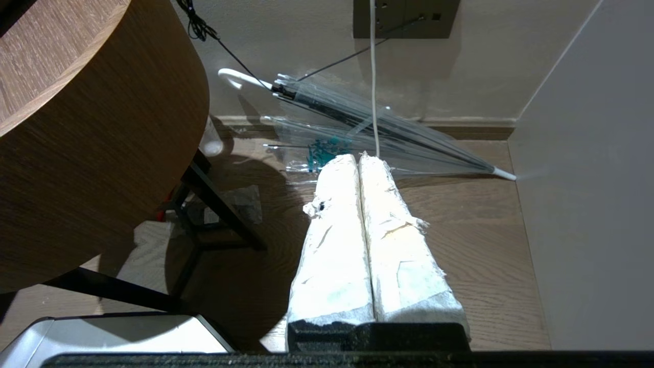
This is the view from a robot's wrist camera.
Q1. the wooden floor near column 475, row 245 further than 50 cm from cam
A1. Yes

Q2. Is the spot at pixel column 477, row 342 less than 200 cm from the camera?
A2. Yes

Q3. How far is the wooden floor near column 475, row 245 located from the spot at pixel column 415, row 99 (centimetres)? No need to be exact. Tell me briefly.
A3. About 36 cm apart.

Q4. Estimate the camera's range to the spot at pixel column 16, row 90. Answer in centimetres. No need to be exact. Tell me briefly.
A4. The camera is 22 cm from the spot at pixel column 16, row 90.

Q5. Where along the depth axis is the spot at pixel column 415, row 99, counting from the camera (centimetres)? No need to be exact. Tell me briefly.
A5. I'd say 77 cm.

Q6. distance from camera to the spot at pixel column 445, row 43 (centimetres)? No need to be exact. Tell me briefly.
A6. Somewhere near 62 cm.

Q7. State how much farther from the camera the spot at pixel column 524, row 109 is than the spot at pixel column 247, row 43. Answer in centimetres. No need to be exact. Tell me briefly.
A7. About 13 cm further away.

